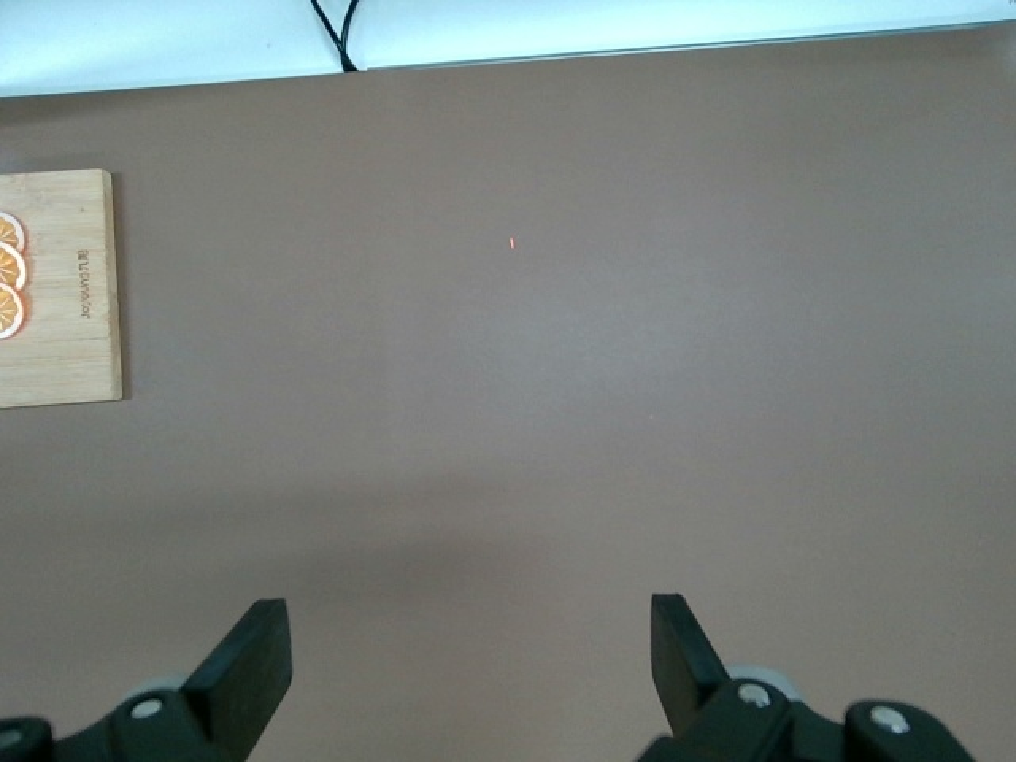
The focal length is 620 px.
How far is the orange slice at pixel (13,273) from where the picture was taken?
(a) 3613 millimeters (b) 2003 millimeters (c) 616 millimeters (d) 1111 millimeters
(c) 616 millimeters
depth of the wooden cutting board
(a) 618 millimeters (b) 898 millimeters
(a) 618 millimeters
